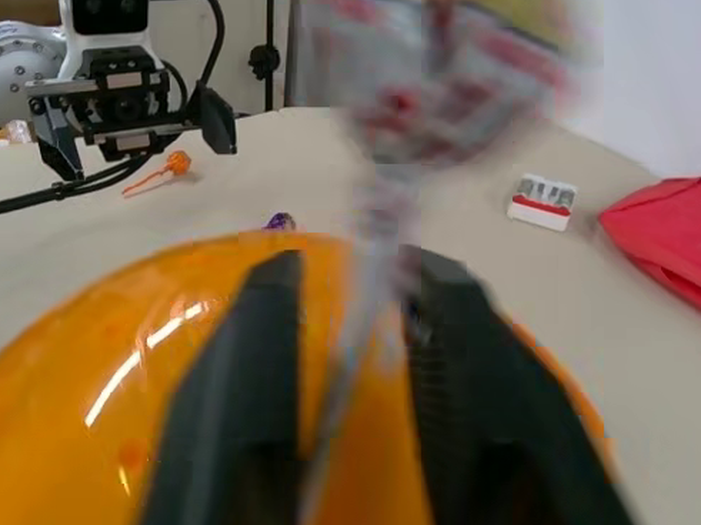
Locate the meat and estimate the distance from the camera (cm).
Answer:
meat not found
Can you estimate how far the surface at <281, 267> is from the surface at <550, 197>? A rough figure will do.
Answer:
56 centimeters
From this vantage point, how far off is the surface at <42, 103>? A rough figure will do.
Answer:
29 centimeters
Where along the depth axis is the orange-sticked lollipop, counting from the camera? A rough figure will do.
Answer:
63 centimeters
